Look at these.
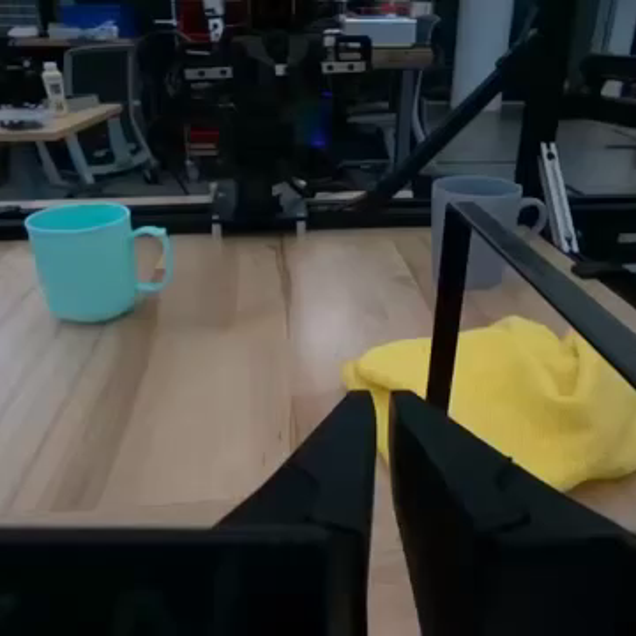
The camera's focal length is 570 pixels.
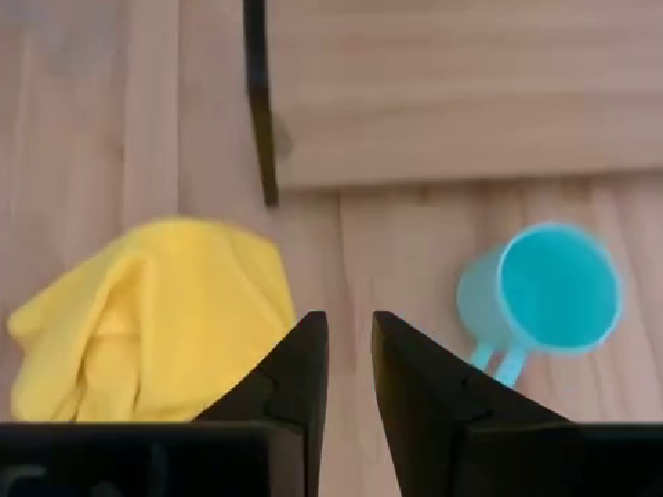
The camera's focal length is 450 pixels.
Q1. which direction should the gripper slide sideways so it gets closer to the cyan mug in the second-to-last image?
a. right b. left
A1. b

